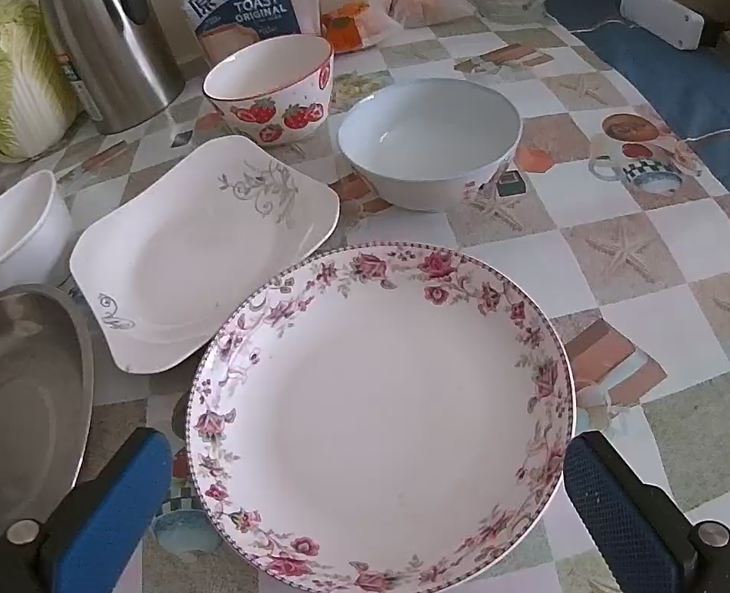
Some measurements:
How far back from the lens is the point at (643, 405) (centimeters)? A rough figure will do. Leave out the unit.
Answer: 21
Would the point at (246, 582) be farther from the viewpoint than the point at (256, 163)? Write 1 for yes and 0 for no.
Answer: 0
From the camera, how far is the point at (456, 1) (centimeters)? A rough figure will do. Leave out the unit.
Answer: 47
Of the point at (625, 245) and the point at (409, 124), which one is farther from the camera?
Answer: point at (409, 124)
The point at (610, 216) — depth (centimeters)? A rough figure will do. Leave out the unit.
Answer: 28
